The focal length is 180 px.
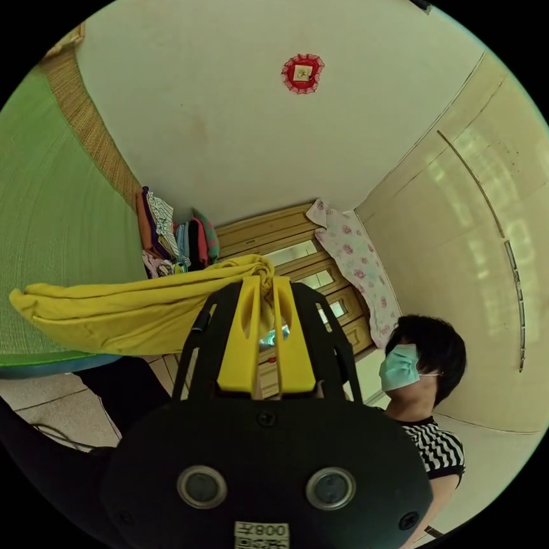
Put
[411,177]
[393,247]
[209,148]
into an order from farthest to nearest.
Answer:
[393,247]
[411,177]
[209,148]

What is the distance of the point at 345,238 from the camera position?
317.6 cm

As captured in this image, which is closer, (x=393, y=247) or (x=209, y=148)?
(x=209, y=148)

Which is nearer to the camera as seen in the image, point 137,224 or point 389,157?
point 137,224

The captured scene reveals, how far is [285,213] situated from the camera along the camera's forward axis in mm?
3180

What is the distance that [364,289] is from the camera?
2.775m

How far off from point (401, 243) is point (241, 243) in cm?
281.1

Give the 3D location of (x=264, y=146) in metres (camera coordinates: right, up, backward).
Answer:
(-0.098, 1.417, -1.709)

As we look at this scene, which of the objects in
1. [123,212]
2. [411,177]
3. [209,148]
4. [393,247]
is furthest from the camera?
[393,247]

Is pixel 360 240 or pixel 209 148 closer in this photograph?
pixel 209 148

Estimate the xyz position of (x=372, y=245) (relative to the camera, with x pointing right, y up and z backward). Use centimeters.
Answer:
(199.0, 59.7, -336.3)

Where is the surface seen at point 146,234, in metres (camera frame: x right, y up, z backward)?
(-1.133, 0.370, -1.336)

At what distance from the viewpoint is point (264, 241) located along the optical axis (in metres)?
2.961

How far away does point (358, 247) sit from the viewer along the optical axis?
315.6 centimetres

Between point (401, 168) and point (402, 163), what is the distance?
0.311ft

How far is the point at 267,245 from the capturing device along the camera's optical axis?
9.675 ft

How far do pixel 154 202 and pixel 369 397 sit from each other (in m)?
4.158

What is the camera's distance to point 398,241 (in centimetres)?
280.4

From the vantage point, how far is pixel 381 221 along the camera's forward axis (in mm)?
3072

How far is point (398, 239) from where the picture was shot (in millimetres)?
2801

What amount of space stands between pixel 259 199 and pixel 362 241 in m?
2.087

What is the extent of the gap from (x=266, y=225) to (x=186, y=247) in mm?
1480

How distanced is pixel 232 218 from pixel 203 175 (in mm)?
1121
